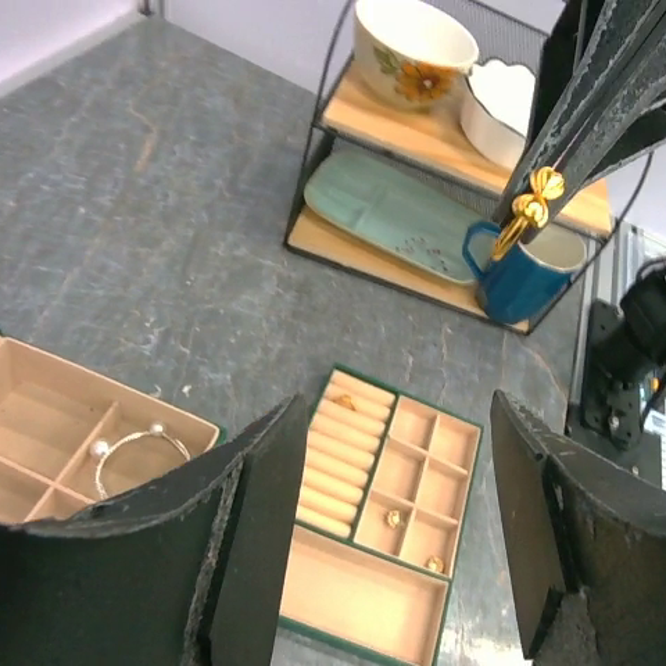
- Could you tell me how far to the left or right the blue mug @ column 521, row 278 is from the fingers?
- Best guess: 11.9 cm right.
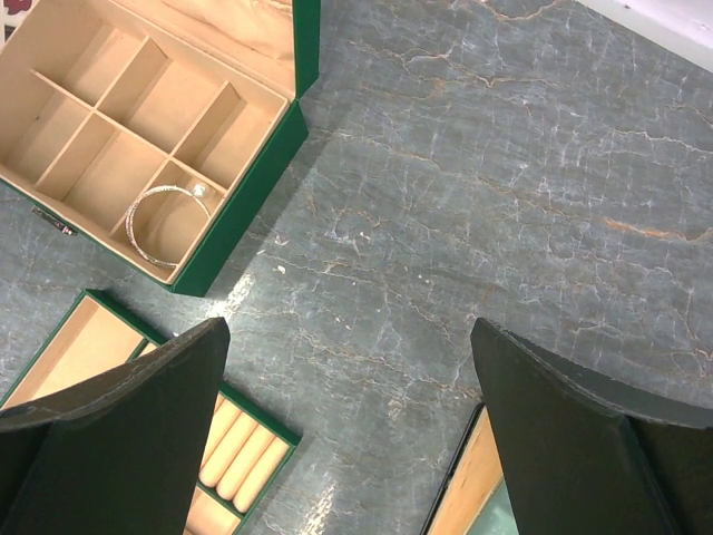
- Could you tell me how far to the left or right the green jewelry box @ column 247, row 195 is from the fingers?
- Best guess: 8.0 cm left.
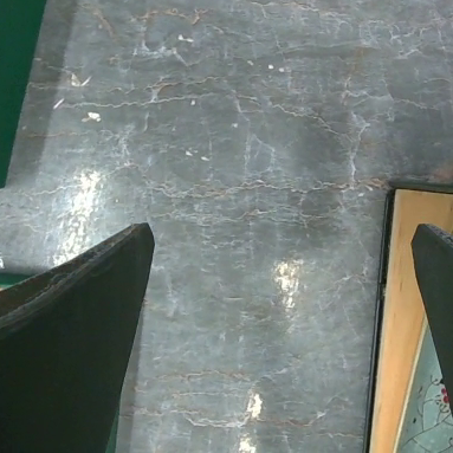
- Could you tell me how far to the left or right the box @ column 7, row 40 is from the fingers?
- Best guess: 15.5 cm left.
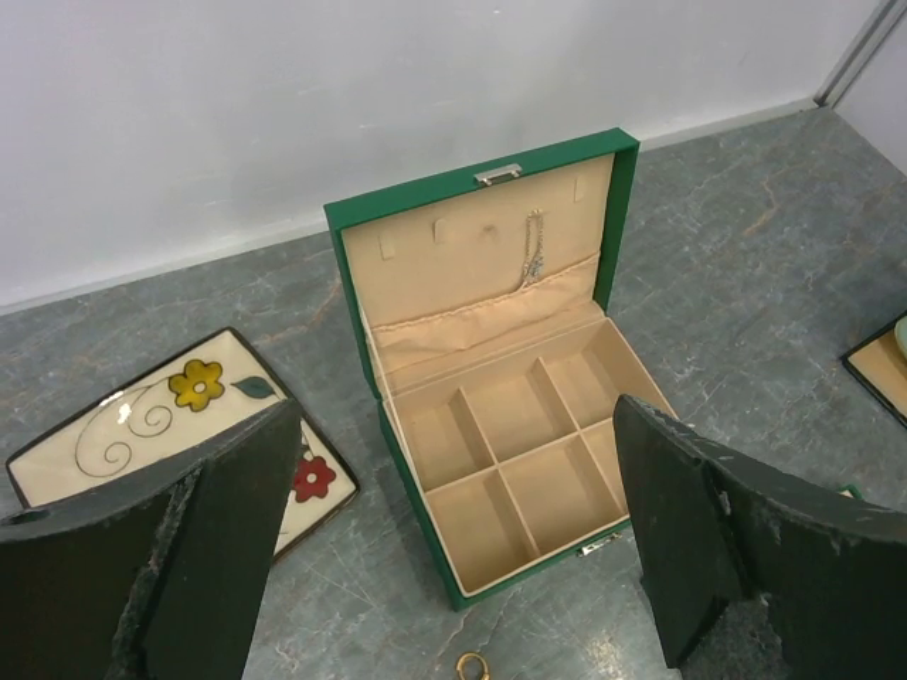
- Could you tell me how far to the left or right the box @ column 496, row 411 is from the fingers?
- Best guess: 3.5 cm right.
